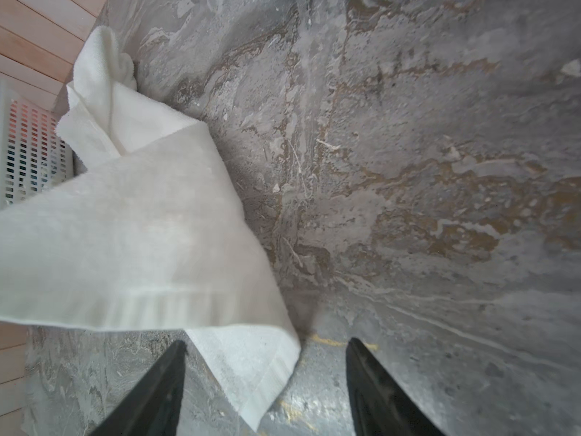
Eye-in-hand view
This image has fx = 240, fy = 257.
Judging by depth only, is pixel <150, 38> nearer to the viewer than pixel <447, 399>? (yes/no)
=> No
Pixel <150, 38> to pixel <447, 399>, how far? Give it in cm.
=> 43.1
If I'm looking through this camera, how far away is pixel <186, 17>? Give it in cm.
=> 25.6
what depth is pixel <313, 277> at
Give it in cm.
=> 15.5
How far from the camera would you say pixel <526, 349> is? Give it in cm.
=> 10.7
what is distance of pixel <186, 409> to the camera
Give it in cm.
=> 20.4
